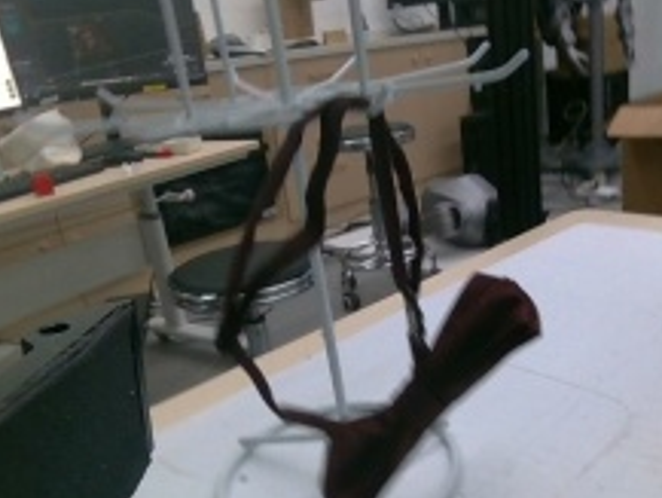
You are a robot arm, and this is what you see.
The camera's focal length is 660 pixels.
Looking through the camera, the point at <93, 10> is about 1.85 m away.
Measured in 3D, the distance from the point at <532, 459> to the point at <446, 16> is 3.60 m.
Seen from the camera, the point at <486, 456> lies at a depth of 0.36 m.
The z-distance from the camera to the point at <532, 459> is 0.35 m.
